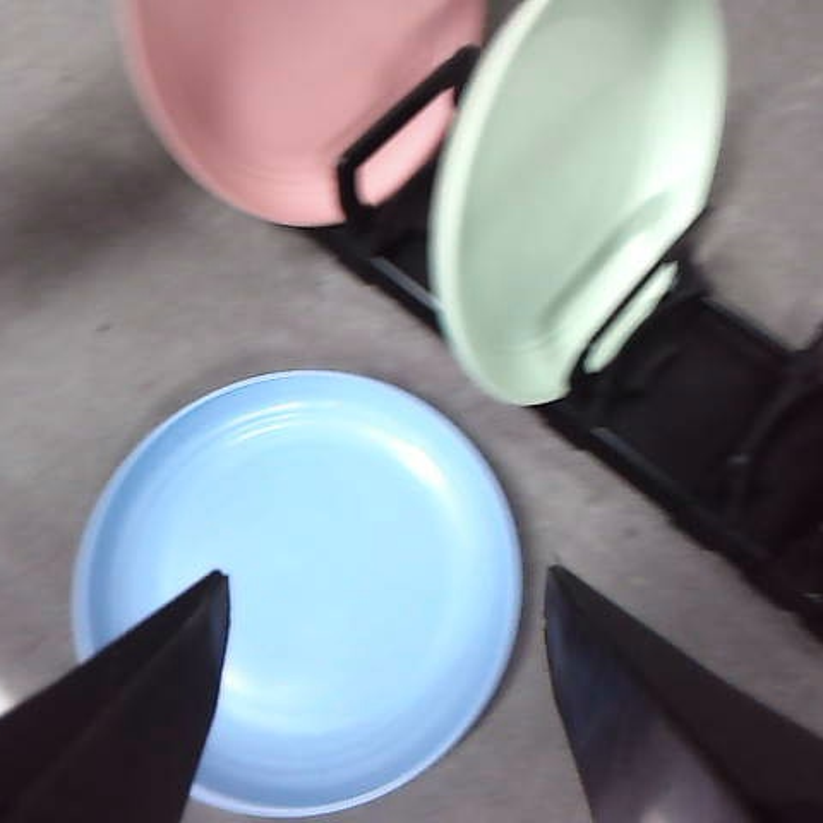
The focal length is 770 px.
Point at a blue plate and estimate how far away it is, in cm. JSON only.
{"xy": [311, 575], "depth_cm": 37.5}
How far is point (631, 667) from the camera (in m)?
0.087
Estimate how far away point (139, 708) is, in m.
0.087
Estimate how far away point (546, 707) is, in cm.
36.1
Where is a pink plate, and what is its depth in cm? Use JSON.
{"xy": [287, 88], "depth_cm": 41.5}
